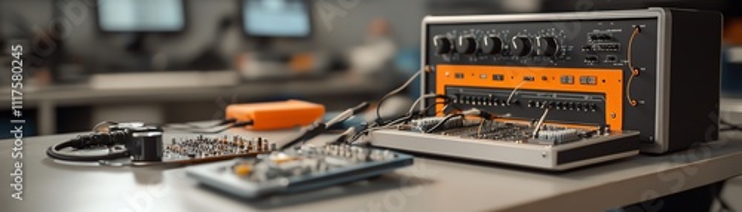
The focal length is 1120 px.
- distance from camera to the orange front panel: 1.3 m
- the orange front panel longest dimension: 0.2 m
